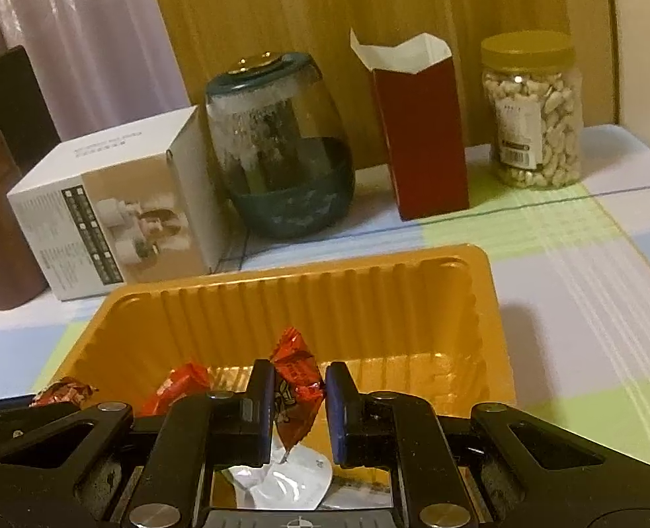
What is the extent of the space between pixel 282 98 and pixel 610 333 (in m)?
0.317

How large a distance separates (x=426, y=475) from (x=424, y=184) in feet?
1.273

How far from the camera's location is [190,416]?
0.085 meters

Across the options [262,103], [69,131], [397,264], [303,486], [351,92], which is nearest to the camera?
[303,486]

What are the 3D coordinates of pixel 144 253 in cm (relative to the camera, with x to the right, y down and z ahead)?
(-16.9, -1.0, 44.4)

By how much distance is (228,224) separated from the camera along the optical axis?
1.686 feet

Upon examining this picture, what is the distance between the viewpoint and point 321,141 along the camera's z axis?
437mm

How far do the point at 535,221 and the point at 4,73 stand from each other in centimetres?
88.9

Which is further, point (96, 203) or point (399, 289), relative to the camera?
point (96, 203)

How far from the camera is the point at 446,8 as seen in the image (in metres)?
0.465

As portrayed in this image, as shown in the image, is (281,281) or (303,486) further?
(281,281)

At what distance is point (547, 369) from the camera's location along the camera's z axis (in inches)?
11.17

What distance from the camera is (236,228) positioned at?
20.54 inches

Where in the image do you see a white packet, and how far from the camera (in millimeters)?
[284,482], 224 millimeters

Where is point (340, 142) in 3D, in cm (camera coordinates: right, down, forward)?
(1.5, -11.4, 45.5)

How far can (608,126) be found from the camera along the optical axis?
0.526 meters

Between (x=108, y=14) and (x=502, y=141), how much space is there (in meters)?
1.232

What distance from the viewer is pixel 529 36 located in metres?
0.424
